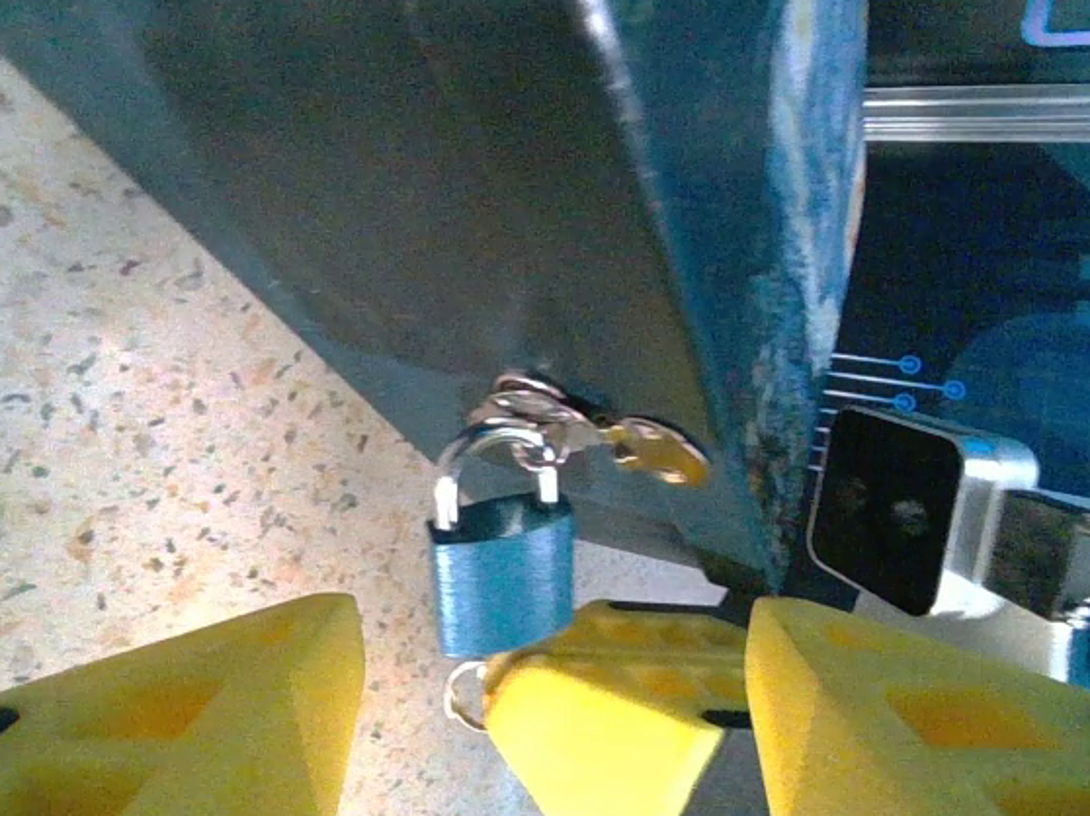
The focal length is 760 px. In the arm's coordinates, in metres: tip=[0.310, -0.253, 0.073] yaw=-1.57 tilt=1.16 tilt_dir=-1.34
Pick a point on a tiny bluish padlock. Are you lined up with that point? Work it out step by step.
Tiny bluish padlock: at (524, 606)
Spot straight below the gripper: (199, 533)
Gap right in the picture ≈ 0.027 m
Gap up in the picture ≈ -0.017 m
Picture right, in the arm's axes = (cos(yaw), sin(yaw)) = (cos(-1.57), sin(-1.57)) = (0.001, -1.000)
Picture up, in the arm's axes = (-sin(yaw), cos(yaw)) = (1.000, 0.001)
Move = gap right × picture right + gap up × picture up = 0.027 × (0.001, -1.000) + (-0.017) × (1.000, 0.001) = (-0.017, -0.027) m
Goal = tip + move = (0.310, -0.253) + (-0.017, -0.027) = (0.293, -0.280) m
Length of the move = √((-0.017)² + (-0.027)²) = 0.032 m
Lined up (within 0.02 m)? 0.032 ≥ 0.02, so no
